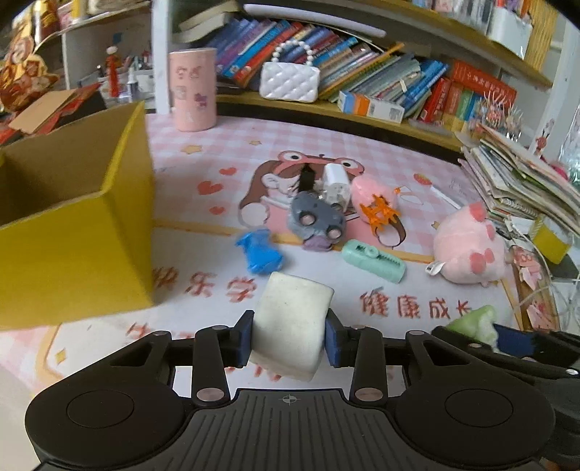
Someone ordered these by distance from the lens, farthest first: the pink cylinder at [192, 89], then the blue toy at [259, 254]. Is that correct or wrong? correct
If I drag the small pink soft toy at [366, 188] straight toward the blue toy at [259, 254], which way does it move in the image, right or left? left
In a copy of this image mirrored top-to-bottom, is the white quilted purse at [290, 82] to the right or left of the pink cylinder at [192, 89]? right
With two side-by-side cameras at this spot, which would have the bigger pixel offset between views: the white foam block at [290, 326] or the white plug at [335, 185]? the white foam block
